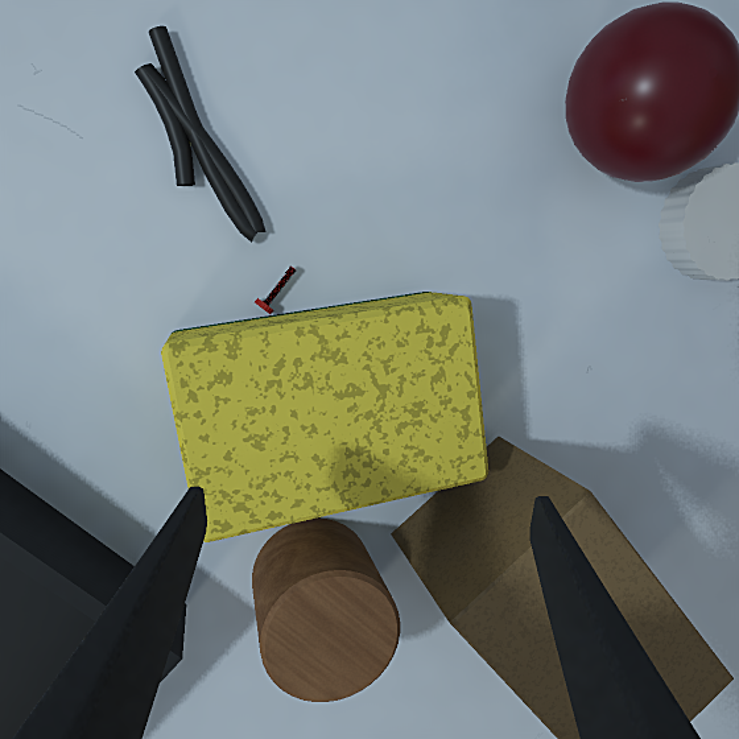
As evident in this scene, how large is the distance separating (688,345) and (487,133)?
4.98 inches

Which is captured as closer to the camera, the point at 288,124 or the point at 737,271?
the point at 288,124

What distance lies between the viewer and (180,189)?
0.215 metres

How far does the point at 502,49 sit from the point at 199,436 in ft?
0.577

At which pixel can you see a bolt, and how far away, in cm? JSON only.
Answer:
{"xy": [275, 290], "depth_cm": 22.3}

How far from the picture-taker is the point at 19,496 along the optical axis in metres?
0.210

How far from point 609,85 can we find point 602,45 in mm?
15

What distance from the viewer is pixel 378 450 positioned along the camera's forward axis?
20.4cm

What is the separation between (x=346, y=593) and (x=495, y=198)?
15.3 cm

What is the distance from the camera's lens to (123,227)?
212 millimetres

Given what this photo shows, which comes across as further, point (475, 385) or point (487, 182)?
point (487, 182)

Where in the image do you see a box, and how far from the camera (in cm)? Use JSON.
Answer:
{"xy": [506, 595], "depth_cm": 19.2}

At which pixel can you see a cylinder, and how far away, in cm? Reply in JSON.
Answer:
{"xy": [322, 611], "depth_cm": 20.1}

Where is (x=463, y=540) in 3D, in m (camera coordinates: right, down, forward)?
(0.032, 0.059, 0.217)

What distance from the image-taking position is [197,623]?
0.789ft

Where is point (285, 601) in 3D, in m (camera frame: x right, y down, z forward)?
(-0.026, 0.072, 0.198)

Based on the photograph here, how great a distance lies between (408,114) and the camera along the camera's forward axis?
0.229 metres

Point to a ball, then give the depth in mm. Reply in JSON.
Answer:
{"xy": [653, 91], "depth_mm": 195}

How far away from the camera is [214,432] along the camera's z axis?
191 mm

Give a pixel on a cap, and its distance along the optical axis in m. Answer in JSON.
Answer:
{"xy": [704, 223], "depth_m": 0.249}

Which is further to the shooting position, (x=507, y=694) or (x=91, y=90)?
(x=507, y=694)

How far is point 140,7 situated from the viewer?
203 millimetres

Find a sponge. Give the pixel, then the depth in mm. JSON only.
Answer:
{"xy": [327, 409], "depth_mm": 198}
